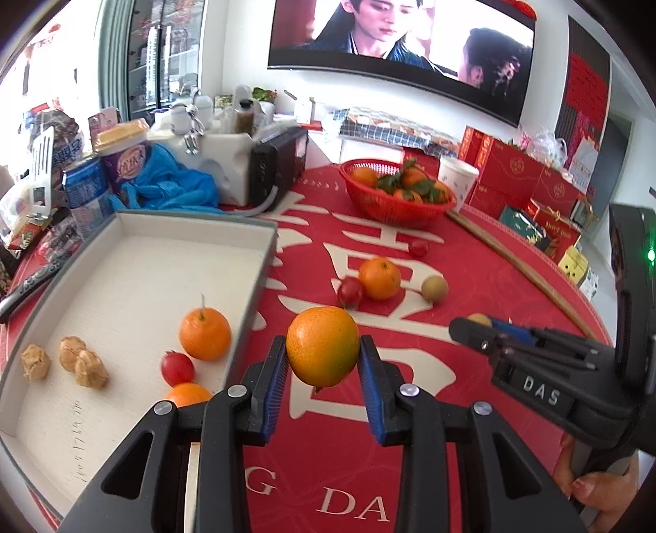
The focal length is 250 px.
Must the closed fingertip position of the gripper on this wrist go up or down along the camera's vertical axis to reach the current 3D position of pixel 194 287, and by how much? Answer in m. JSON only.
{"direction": "up", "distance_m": 0.029}

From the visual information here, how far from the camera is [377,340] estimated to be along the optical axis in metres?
0.187

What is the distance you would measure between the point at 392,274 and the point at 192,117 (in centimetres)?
28.3

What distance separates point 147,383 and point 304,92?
1949 mm

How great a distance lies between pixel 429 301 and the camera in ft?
0.727

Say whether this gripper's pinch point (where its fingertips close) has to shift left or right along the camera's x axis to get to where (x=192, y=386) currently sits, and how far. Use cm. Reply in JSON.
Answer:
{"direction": "left", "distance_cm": 7.1}

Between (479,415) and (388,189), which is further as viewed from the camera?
(388,189)

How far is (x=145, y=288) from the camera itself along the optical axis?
19.0 centimetres

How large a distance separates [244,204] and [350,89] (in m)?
1.679

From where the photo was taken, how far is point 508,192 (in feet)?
3.565

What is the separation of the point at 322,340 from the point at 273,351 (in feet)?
0.070

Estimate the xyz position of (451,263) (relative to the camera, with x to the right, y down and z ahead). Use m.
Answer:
(0.154, -0.020, 0.272)

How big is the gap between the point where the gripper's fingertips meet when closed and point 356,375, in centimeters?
5.2

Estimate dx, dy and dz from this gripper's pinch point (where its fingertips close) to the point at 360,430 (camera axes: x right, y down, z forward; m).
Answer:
(0.024, 0.059, 0.005)

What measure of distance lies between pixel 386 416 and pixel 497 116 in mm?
2028

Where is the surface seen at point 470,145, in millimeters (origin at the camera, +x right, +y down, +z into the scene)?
(862, -781, 1119)

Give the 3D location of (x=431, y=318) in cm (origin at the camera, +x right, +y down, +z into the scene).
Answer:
(9.8, 3.4, 20.8)

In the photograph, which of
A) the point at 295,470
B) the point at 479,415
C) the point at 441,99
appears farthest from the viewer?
the point at 441,99

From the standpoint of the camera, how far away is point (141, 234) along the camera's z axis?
238 mm

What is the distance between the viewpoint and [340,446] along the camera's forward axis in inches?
5.01

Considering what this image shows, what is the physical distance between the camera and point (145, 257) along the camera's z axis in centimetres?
21.8

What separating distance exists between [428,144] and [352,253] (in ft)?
4.644

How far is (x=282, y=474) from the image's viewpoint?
0.111 metres

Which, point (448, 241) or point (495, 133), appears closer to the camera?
point (448, 241)

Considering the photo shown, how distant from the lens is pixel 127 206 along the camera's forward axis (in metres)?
0.229

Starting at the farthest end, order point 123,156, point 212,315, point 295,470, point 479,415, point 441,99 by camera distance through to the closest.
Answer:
point 441,99, point 123,156, point 212,315, point 295,470, point 479,415

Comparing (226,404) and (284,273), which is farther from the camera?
(284,273)
